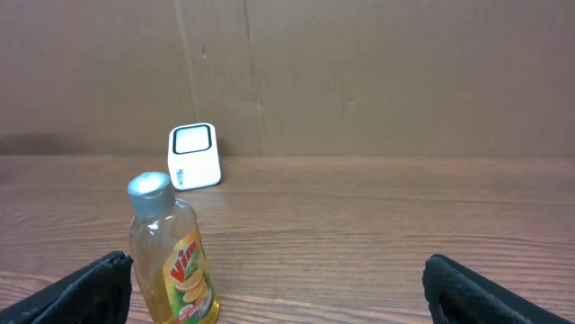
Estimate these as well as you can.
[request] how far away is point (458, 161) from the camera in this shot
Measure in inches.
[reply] ~22.2 in
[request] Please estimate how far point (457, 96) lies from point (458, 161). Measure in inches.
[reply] ~4.9 in
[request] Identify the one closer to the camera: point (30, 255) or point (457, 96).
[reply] point (30, 255)
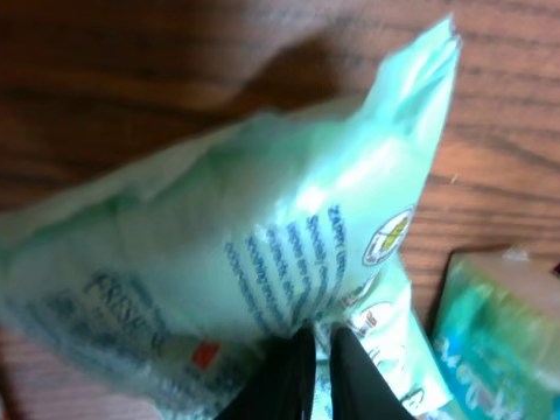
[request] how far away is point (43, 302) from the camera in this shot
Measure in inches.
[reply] ~3.2 in
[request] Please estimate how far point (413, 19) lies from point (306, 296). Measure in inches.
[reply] ~2.6 in
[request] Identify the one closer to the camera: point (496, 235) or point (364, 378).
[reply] point (364, 378)
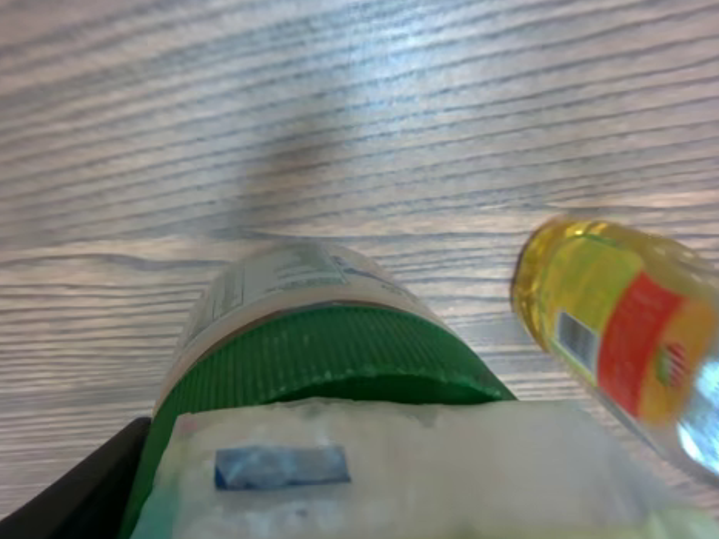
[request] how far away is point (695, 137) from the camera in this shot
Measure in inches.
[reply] ~9.2 in
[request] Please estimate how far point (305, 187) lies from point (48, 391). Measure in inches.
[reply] ~6.5 in
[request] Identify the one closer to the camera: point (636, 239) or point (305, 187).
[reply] point (636, 239)
